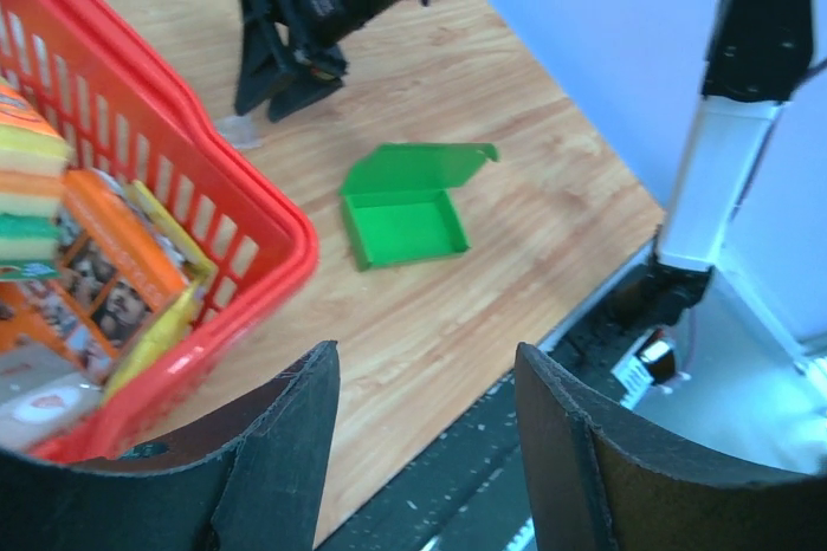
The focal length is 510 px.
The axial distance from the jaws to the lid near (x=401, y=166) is 33.1 cm.
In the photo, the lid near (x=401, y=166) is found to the left of the gripper.
